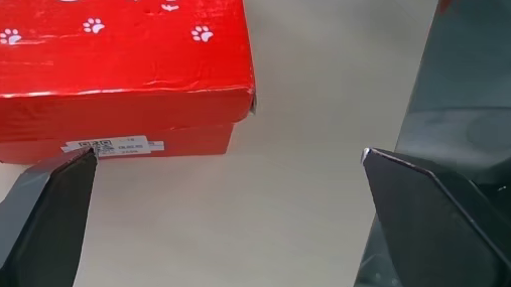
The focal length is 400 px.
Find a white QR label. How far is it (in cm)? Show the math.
Pixel: (130, 145)
Edge pixels: (63, 150), (149, 144)
Span in the image = √((149 − 63)² + (150 − 144)²) = 86 px
Real span ≈ 4.9 cm
Depth = focal length × real span ÷ span in the image = 400 × 4.9 ÷ 86 = 22.8 cm
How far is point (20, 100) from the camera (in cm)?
17.9
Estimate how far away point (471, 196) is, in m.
0.070
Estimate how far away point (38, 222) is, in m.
0.069
